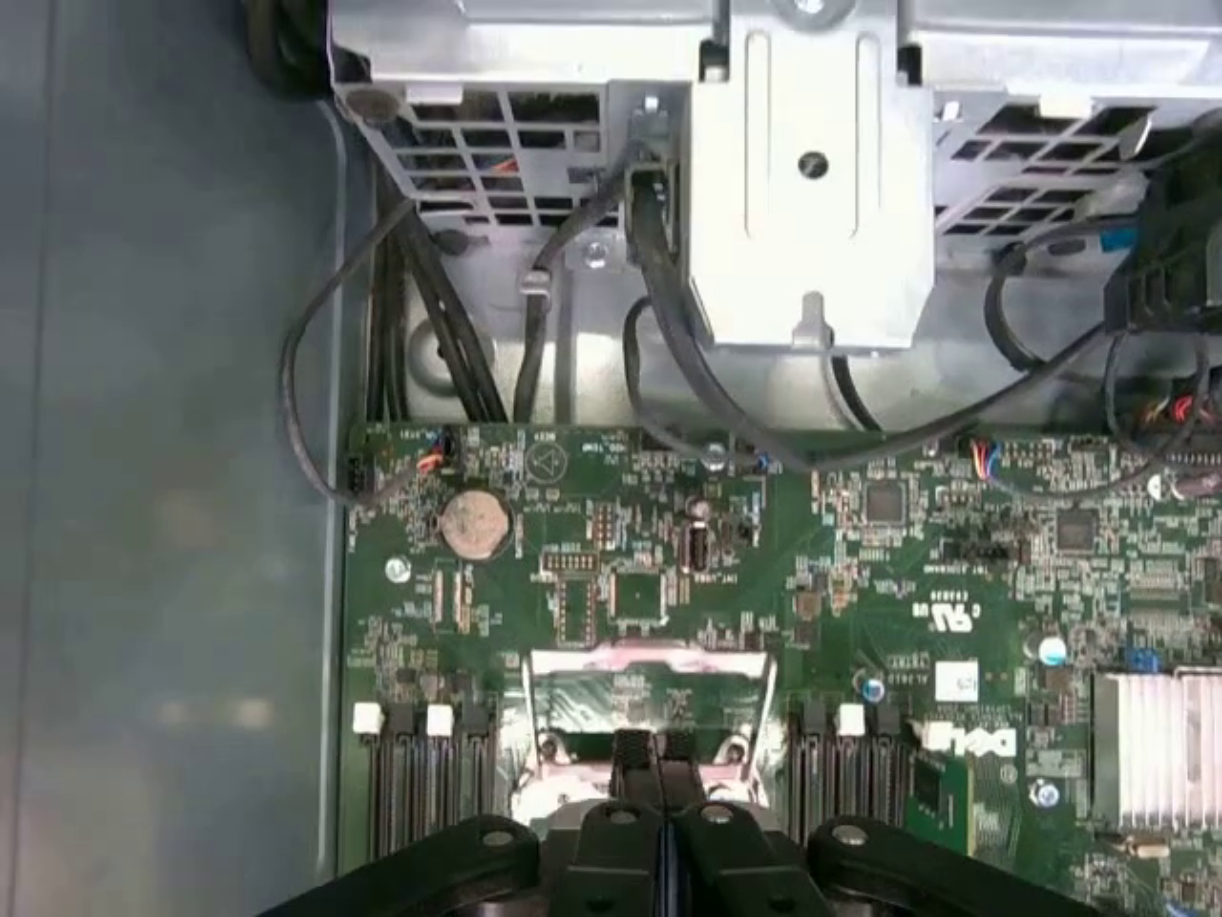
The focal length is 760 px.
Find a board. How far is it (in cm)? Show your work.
Position in the image: (909, 629)
Endpoints: (344, 649), (1096, 680)
Size in the image = √((1096 − 344)² + (680 − 649)²) = 753 px
Actual size ≈ 22.6 cm
Distance from the camera = focal length × actual size ÷ size in the image = 760 × 22.6 ÷ 753 = 22.8 cm
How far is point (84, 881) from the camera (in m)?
0.118
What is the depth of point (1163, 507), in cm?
22.7
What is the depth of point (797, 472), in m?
0.228
